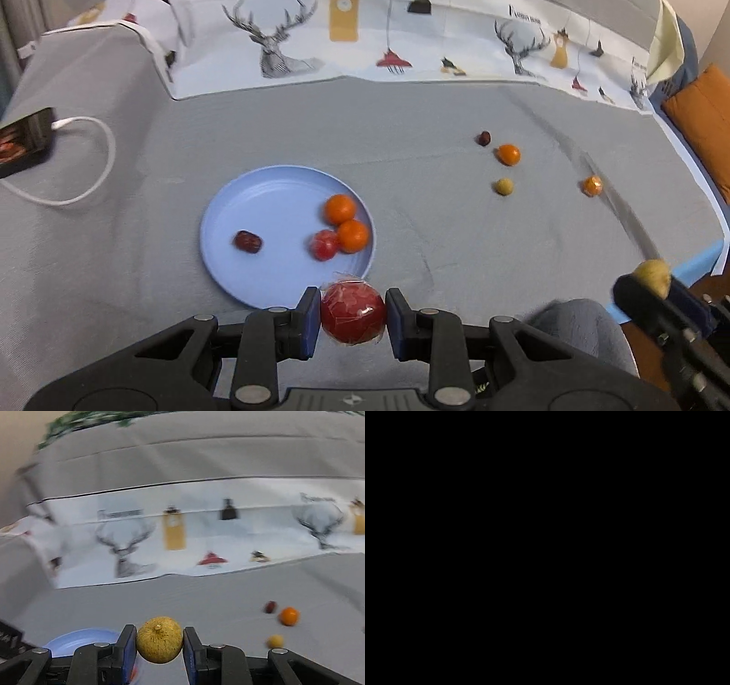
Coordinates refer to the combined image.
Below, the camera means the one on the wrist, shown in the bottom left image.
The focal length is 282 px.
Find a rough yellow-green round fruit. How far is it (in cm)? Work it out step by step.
Position in the image: (159, 640)
Edges: (159, 616), (159, 663)
Apparent size = 663 - 616 = 47 px
Physical size ≈ 2.2 cm
Depth = focal length · physical size / apparent size = 282 · 2.2 / 47 = 13.2 cm
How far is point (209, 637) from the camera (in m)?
0.525
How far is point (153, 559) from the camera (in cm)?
82.5
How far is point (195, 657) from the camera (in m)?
0.102
